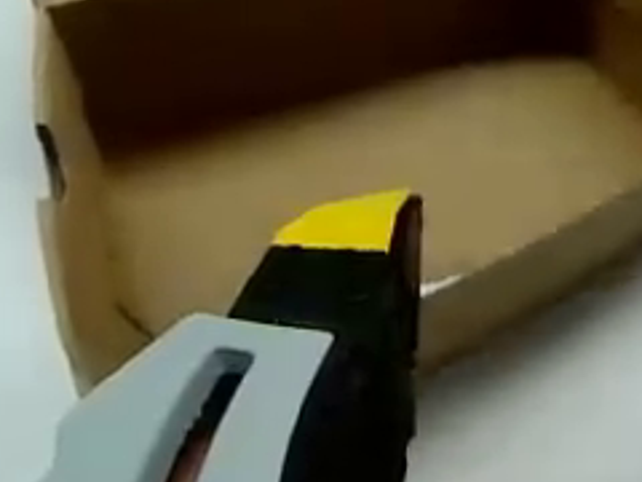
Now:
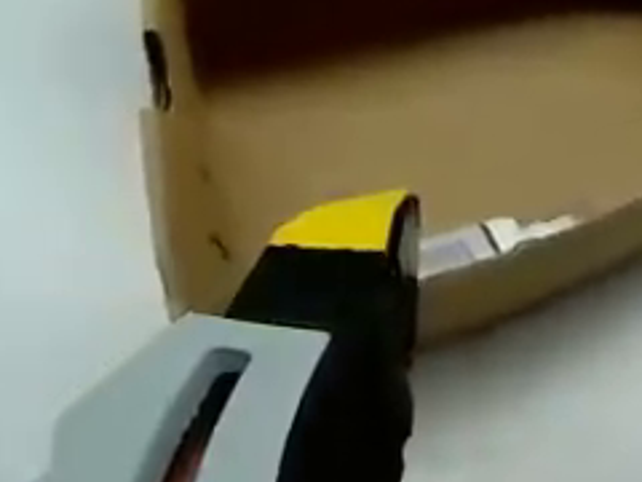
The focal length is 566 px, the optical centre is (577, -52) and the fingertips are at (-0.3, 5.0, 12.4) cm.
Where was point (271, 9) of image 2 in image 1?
[162, 88]
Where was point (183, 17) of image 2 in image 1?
[79, 102]
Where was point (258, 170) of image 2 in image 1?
[163, 242]
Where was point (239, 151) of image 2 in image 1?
[142, 226]
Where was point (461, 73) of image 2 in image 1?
[353, 134]
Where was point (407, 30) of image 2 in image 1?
[299, 97]
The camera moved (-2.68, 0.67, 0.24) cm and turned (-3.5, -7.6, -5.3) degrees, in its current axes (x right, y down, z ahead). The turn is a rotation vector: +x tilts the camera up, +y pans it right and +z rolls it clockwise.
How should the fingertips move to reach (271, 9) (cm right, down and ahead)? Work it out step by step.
Match in image 1: (162, 88)
Lens distortion: too large to triangulate
Depth ≈ 22.1 cm
Right of the camera ≈ -13.4 cm
Down from the camera ≈ 2.7 cm
From the fingertips = (right, down, depth) - fingertips = (-13.4, 2.7, 22.1) - (-0.3, 5.0, 12.4) = (-13.1, -2.3, 9.7) cm
Between the fingers? no
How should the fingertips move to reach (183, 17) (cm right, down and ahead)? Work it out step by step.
Match in image 1: (79, 102)
Lens distortion: too large to triangulate
Depth ≈ 19.0 cm
Right of the camera ≈ -16.2 cm
Down from the camera ≈ 2.8 cm
From the fingertips = (right, down, depth) - fingertips = (-16.2, 2.8, 19.0) - (-0.3, 5.0, 12.4) = (-15.9, -2.2, 6.6) cm
Between the fingers? no
